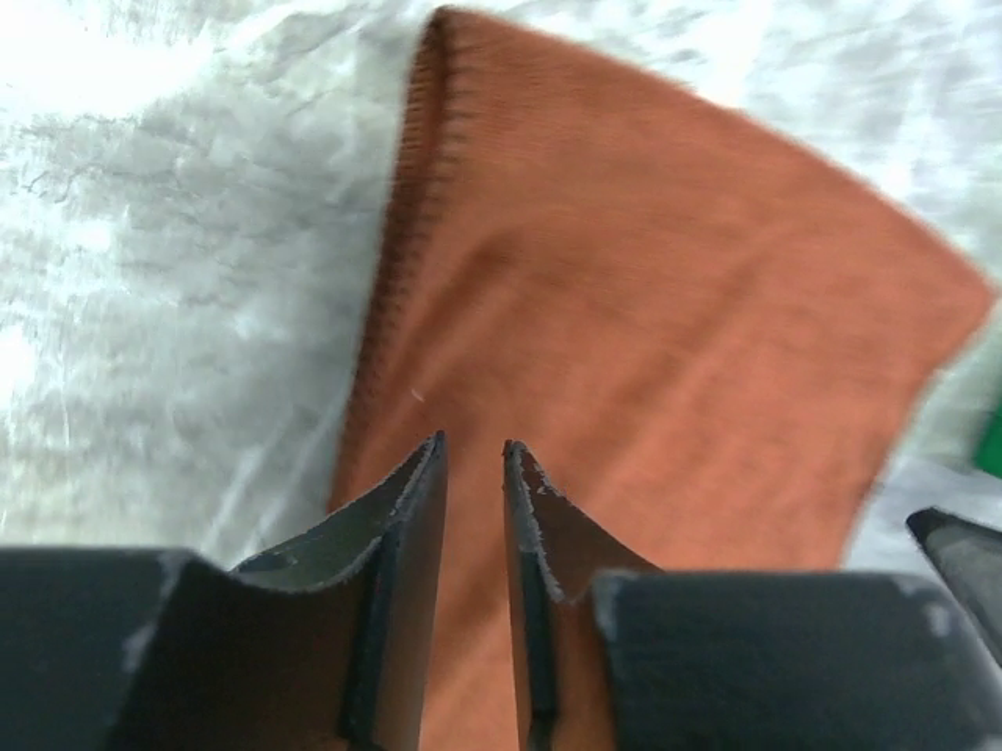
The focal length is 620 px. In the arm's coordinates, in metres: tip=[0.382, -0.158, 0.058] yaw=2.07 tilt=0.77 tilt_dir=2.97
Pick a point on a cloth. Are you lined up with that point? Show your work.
Cloth: at (631, 285)
Where the gripper would land if lowered vertically: (418, 410)
Gap right in the image: about 0.077 m
Gap up in the image: about 0.031 m
Image right, in the arm's axes = (cos(yaw), sin(yaw)) = (cos(2.07), sin(2.07)) = (-0.479, 0.878)
Image up, in the arm's axes = (-sin(yaw), cos(yaw)) = (-0.878, -0.479)
Move = gap right * image right + gap up * image up = 0.077 * (-0.479, 0.878) + 0.031 * (-0.878, -0.479) = (-0.064, 0.053) m
Goal = tip + move = (0.382, -0.158) + (-0.064, 0.053) = (0.318, -0.105) m
Distance to move = sqrt((-0.064)^2 + 0.053^2) = 0.083 m
Lined up (within 0.02 m)? 0.083 >= 0.02, so no
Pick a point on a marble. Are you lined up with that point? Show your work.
Marble: at (196, 149)
Where the gripper would land if lowered vertically: (418, 410)
Gap right in the image: about -0.050 m
Gap up in the image: about 0.069 m
Image right, in the arm's axes = (cos(yaw), sin(yaw)) = (cos(2.07), sin(2.07)) = (-0.479, 0.878)
Image up, in the arm's axes = (-sin(yaw), cos(yaw)) = (-0.878, -0.479)
Move = gap right * image right + gap up * image up = -0.050 * (-0.479, 0.878) + 0.069 * (-0.878, -0.479) = (-0.037, -0.077) m
Goal = tip + move = (0.382, -0.158) + (-0.037, -0.077) = (0.345, -0.235) m
Distance to move = sqrt((-0.037)^2 + (-0.077)^2) = 0.085 m
Lined up (within 0.02 m)? 0.085 >= 0.02, so no
